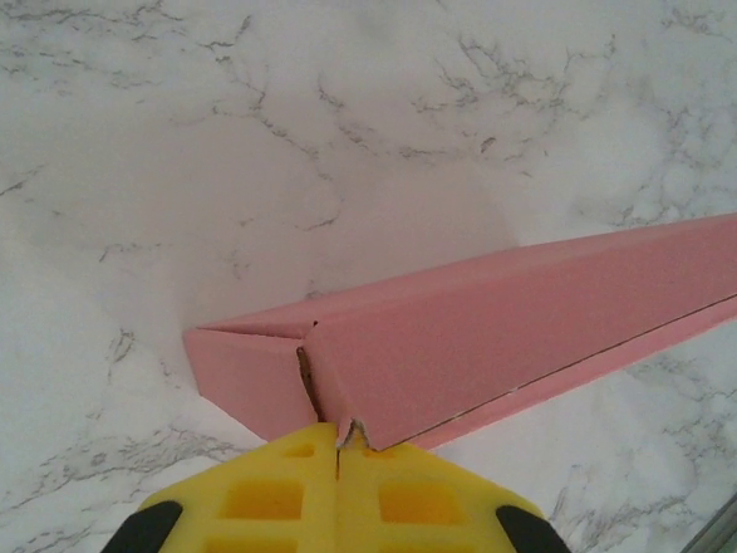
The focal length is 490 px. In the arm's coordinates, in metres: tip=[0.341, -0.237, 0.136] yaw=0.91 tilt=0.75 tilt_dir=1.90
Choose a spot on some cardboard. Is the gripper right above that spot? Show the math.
Cardboard: pixel (426, 357)
Where the gripper would land: (248, 413)
Offset right in the image ≈ 0.014 m
Offset up in the image ≈ 0.019 m
Image right, in the arm's axes = (cos(yaw), sin(yaw)) = (cos(0.91), sin(0.91)) = (0.614, 0.790)
Image up, in the arm's axes = (-sin(yaw), cos(yaw)) = (-0.790, 0.614)
Move = offset right × image right + offset up × image up = 0.014 × (0.614, 0.790) + 0.019 × (-0.790, 0.614) = (-0.006, 0.023) m
Goal = tip + move = (0.341, -0.237) + (-0.006, 0.023) = (0.335, -0.214) m
Length of the move = √((-0.006)² + 0.023²) = 0.024 m
Lined up (within 0.02 m)? 0.024 ≥ 0.02, so no
